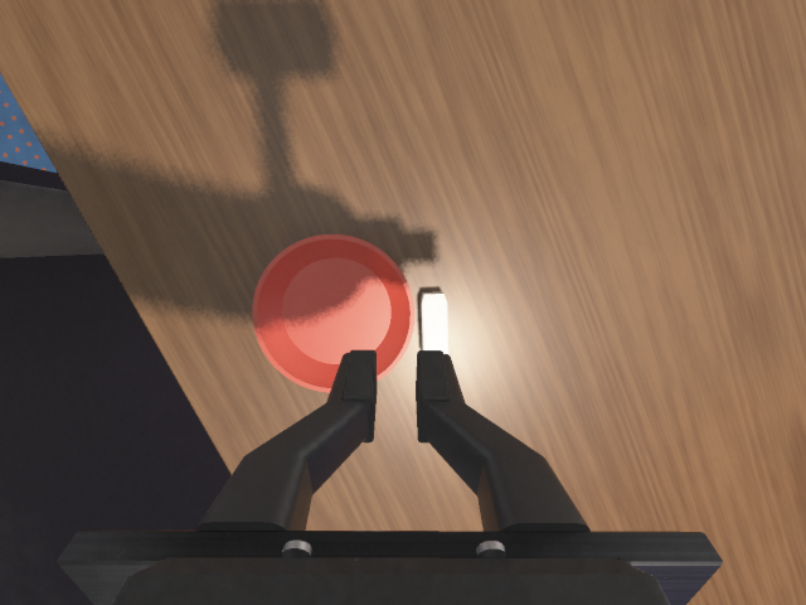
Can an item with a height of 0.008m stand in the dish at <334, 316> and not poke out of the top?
yes

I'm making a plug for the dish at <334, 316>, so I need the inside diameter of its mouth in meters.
0.093m

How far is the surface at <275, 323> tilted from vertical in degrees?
44°

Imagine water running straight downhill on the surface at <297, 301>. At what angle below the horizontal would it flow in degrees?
0°

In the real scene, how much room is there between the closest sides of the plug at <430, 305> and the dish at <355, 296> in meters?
0.006m

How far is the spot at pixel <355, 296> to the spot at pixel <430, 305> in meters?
0.048m

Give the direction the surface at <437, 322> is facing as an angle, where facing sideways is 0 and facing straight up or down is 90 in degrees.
90°

